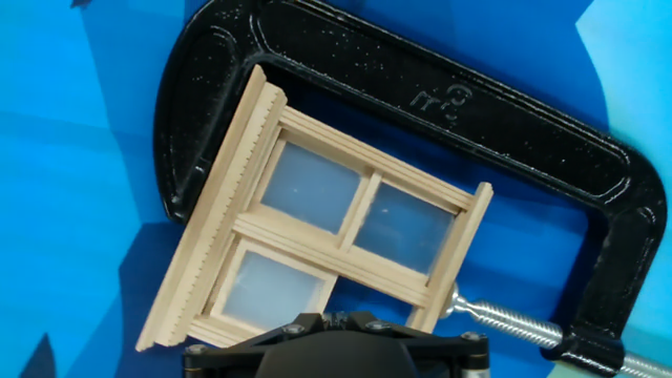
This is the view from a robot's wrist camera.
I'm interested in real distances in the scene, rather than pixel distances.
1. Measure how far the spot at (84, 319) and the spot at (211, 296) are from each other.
about 7.3 centimetres
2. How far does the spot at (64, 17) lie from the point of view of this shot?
about 25.7 centimetres
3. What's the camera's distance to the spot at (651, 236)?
about 28.2 centimetres
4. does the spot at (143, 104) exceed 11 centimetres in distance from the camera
yes
